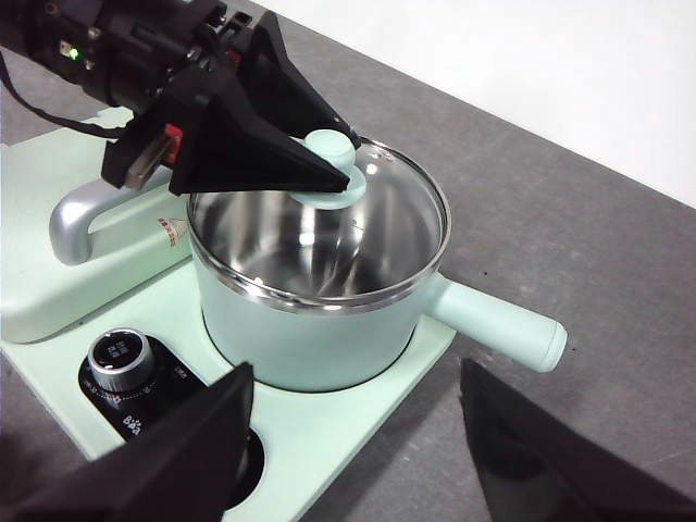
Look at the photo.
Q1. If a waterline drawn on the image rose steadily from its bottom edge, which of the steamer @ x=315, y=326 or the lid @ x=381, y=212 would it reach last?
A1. the lid

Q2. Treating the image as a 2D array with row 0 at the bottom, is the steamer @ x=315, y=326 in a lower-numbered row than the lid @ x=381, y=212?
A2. yes

